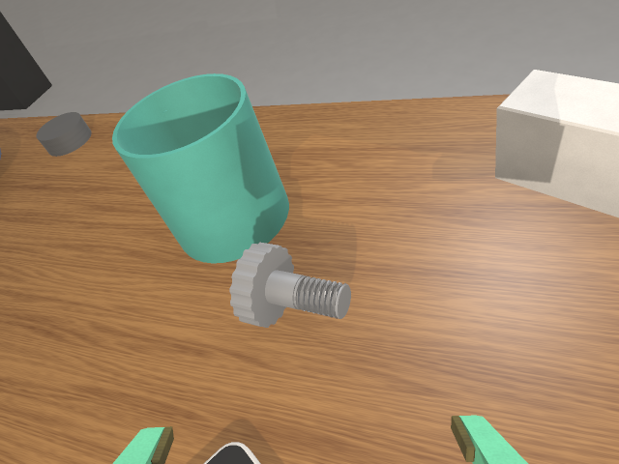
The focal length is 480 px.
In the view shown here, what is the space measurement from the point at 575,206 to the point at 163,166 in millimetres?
247

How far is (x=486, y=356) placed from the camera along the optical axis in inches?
9.65

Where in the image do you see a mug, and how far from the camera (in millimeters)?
[209, 174], 286 millimeters

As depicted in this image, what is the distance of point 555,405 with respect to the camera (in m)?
0.221

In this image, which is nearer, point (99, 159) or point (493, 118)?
point (493, 118)

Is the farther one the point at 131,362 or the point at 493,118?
the point at 493,118

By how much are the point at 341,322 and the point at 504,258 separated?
102mm

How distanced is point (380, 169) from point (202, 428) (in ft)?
0.706

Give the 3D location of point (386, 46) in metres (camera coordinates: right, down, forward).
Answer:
(0.279, -0.671, 1.754)

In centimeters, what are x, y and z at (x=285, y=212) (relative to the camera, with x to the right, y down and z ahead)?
(-1.7, -1.4, 35.1)

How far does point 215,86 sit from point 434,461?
0.261m

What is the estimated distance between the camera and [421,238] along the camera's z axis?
1.010ft

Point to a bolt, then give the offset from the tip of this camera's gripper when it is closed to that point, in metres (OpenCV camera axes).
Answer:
[280,288], offset (-0.017, -0.027, 0.123)

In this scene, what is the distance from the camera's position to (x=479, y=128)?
0.367m

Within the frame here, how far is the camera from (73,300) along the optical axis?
35.1cm

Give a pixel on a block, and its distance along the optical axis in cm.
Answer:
(614, 151), 25.4 cm

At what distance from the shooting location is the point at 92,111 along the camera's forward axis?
201.6 cm

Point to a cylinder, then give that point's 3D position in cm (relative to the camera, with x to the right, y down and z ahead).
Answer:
(64,133), at (-25.0, -10.0, 49.3)

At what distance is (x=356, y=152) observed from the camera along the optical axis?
0.385 meters

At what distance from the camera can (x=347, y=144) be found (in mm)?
394
